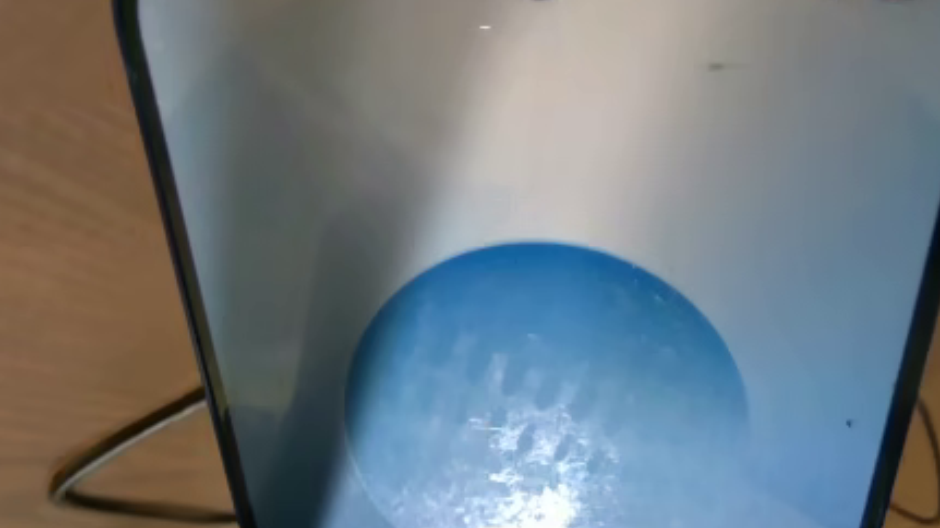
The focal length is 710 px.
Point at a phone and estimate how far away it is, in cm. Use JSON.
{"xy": [561, 197], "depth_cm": 6.8}
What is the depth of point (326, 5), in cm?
6.1
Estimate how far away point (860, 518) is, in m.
0.078
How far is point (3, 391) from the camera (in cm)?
16.5
